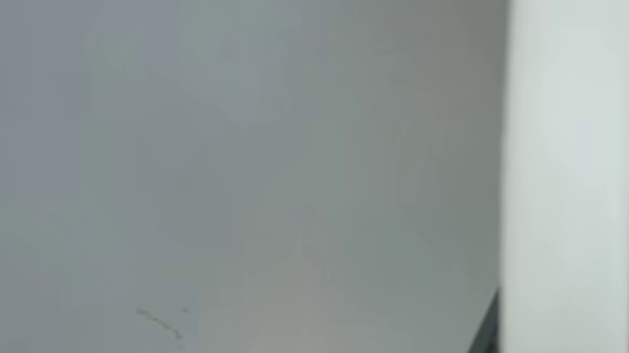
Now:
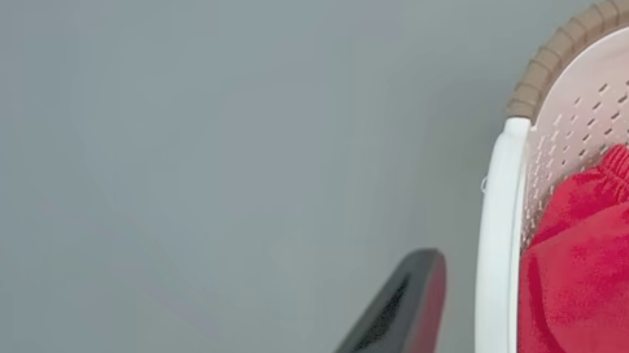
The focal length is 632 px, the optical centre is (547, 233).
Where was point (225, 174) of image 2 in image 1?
out of view
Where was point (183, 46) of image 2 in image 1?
out of view
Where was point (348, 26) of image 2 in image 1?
out of view
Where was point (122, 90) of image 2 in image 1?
out of view
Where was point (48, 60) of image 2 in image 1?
out of view
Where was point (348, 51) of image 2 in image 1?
out of view
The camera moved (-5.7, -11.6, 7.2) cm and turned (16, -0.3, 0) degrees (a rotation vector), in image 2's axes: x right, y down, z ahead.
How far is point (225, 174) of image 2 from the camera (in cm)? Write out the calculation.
Same point in image 1: out of view, so can't triangulate
Estimated depth ≈ 31.8 cm
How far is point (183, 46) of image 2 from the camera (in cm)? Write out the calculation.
Same point in image 1: out of view, so can't triangulate
Estimated depth ≈ 32.7 cm
